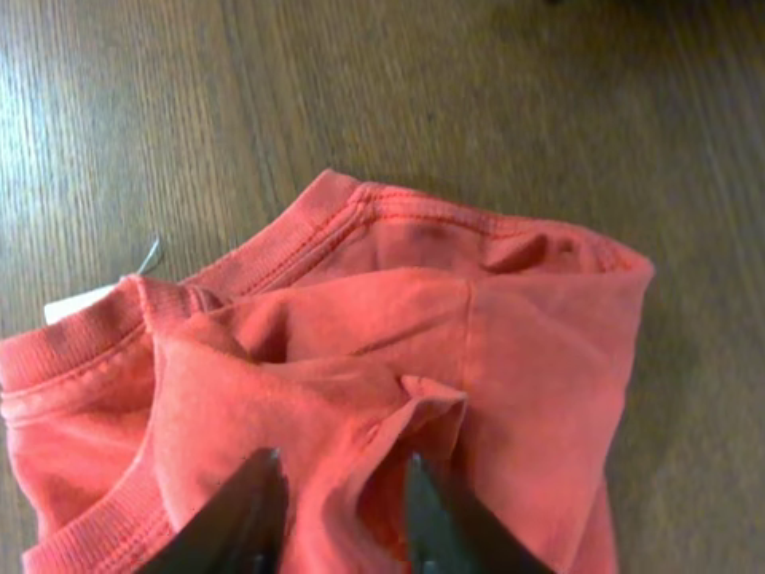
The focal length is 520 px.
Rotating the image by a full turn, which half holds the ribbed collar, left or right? left
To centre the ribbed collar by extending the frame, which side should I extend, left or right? left
